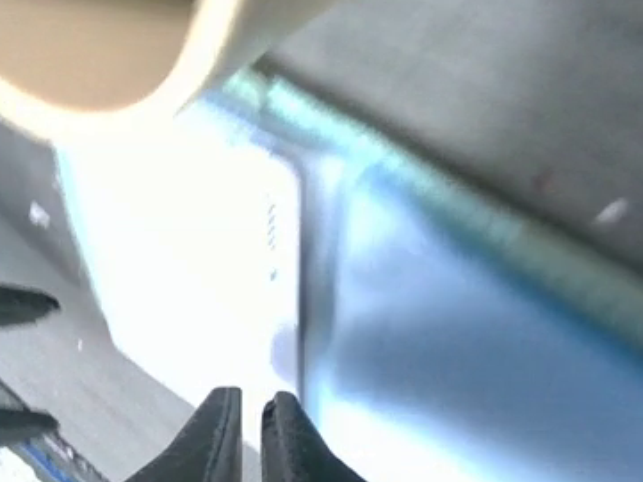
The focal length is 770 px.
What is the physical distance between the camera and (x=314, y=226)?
0.425 feet

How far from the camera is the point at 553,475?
0.124m

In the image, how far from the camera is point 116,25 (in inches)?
3.43

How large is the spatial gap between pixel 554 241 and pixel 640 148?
0.69 inches

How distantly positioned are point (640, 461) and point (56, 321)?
0.213m

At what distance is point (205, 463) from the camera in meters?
0.100

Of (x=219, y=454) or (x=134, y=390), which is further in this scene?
(x=134, y=390)

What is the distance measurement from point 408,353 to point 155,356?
10.0 cm

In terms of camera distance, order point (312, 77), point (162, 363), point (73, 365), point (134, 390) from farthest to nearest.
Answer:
point (73, 365) → point (134, 390) → point (162, 363) → point (312, 77)

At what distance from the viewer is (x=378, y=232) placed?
0.120m

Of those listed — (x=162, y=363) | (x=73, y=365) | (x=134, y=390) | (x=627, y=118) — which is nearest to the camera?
(x=627, y=118)

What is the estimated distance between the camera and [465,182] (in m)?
0.107

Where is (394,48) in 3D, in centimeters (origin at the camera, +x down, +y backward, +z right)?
(-2.5, -10.3, 0.9)

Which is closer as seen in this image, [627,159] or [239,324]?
[627,159]

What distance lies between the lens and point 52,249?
9.04 inches

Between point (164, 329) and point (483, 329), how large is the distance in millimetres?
101

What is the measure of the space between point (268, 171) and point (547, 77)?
0.052m

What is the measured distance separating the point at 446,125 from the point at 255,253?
5.3 centimetres

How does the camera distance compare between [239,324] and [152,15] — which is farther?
[239,324]

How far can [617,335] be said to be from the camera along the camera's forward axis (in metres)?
0.102

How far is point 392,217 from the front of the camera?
116 mm

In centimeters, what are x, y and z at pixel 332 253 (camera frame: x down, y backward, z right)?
(0.2, -13.0, 0.2)

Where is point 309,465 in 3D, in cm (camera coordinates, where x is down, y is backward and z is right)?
(2.9, -9.9, -0.2)
